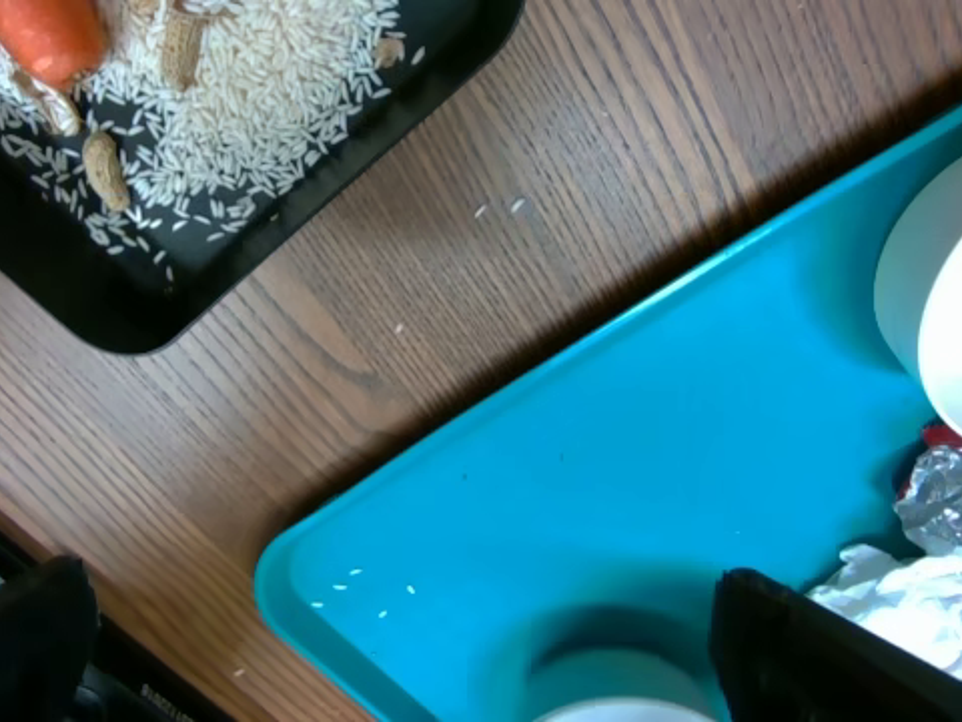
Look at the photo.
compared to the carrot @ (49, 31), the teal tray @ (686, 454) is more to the right in this shot.
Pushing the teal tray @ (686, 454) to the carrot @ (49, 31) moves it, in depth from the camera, closer
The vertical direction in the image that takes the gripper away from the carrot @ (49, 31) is down.
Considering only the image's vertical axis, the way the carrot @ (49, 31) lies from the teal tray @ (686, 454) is up.
